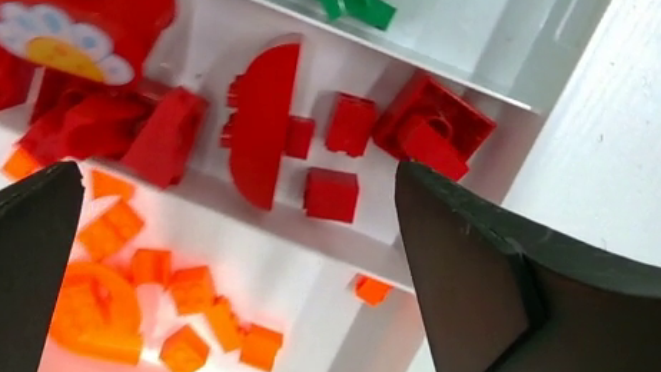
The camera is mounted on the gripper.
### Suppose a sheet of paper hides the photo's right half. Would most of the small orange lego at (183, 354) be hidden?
No.

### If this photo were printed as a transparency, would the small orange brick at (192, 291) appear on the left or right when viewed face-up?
Left.

